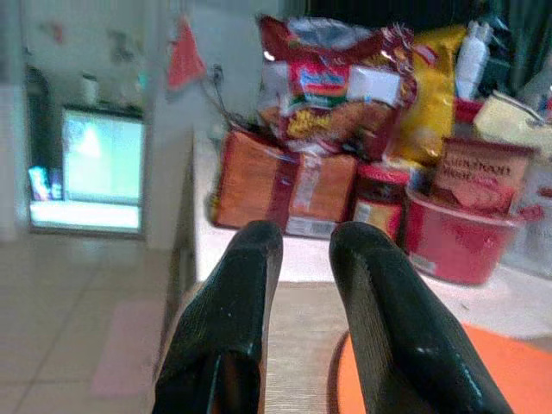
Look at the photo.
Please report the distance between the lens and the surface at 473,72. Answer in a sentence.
The camera is separated from the surface at 473,72 by 63.8 cm.
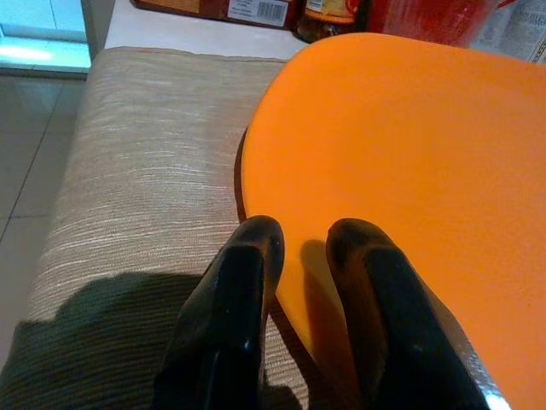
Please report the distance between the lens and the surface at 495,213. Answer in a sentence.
The camera is separated from the surface at 495,213 by 15.2 cm.
